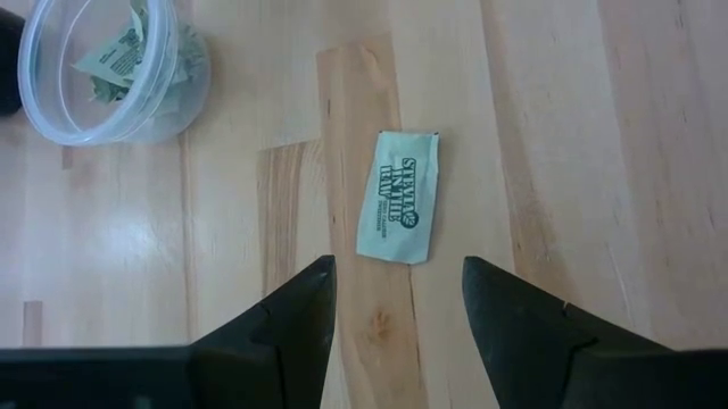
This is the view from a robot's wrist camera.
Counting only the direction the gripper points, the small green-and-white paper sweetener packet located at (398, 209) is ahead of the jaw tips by 0.067 meters.
